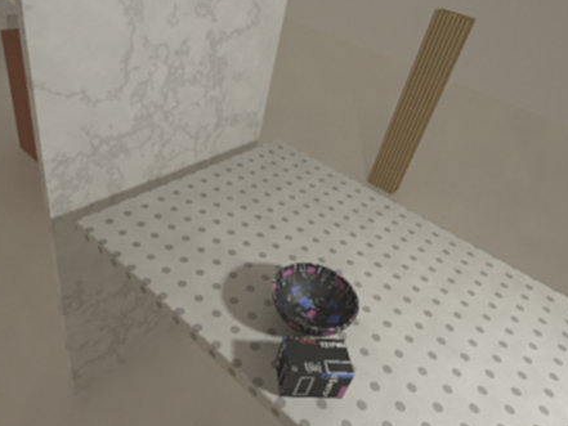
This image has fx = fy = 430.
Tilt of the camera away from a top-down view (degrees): 55°
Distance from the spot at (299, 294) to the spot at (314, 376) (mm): 181 mm
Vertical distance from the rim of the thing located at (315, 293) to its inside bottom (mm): 56 mm
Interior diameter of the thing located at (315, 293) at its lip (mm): 132 mm
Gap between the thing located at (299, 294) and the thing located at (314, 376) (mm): 10 mm
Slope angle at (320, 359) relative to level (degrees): 0°
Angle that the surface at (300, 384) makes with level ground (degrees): 90°
